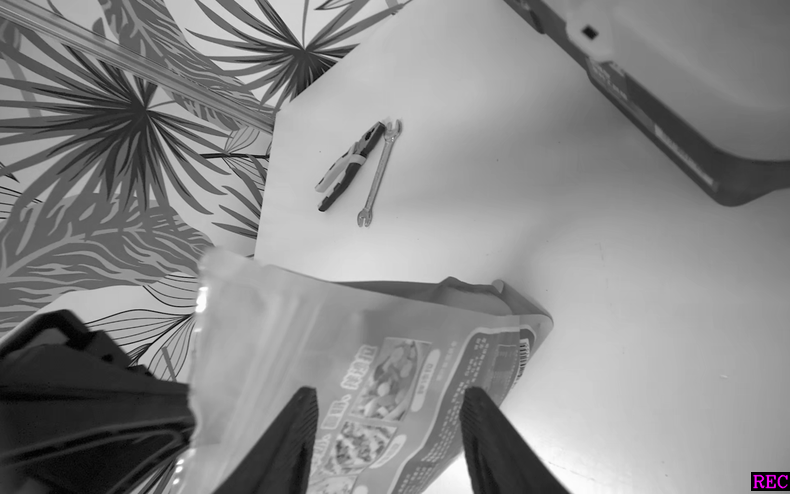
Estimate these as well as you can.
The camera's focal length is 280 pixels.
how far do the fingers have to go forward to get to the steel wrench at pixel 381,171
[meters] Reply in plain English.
0.341 metres in the pointing direction.
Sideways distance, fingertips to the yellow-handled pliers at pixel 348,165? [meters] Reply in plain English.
Roughly 0.066 metres to the left.
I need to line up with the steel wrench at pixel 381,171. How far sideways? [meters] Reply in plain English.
From here, 0.014 metres to the left.
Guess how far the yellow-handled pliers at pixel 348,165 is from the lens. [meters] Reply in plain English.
0.438 metres, roughly.
